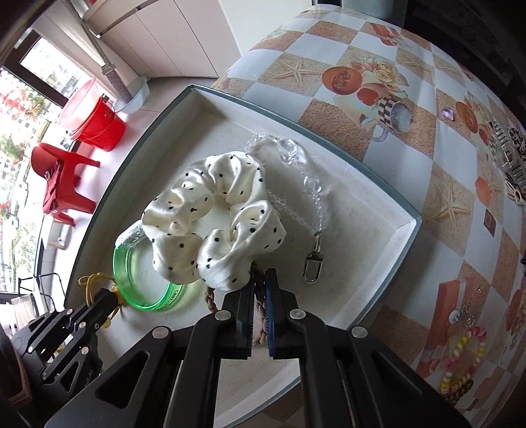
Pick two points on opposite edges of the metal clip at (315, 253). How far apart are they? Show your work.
Physical span ≈ 3.3 cm
Endpoints: (308, 282), (320, 235)
Span in the image = √((320 - 308)² + (282 - 235)²) = 49 px
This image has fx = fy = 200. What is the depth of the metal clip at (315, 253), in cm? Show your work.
Depth = focal length · physical span / span in the image = 200 · 3.3 / 49 = 13.5 cm
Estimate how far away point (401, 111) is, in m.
0.137
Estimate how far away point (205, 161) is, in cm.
12.7
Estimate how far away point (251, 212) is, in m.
0.098
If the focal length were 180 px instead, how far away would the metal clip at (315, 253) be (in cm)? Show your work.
Depth = focal length · physical span / span in the image = 180 · 3.3 / 49 = 12.1 cm
